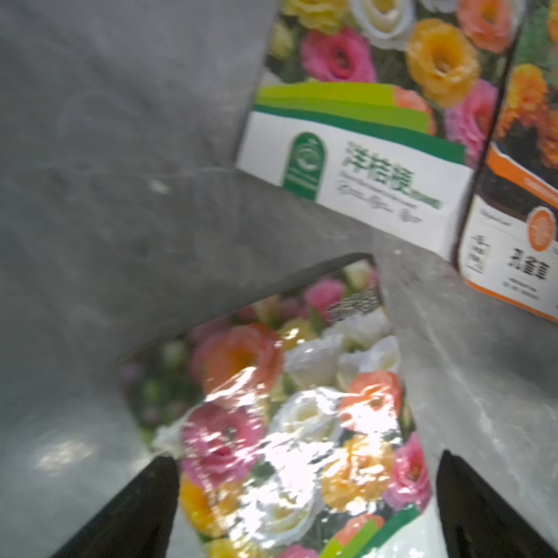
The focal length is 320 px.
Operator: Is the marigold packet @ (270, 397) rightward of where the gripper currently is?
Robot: No.
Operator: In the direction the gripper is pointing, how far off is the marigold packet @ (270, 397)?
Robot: Approx. 1.7 in.
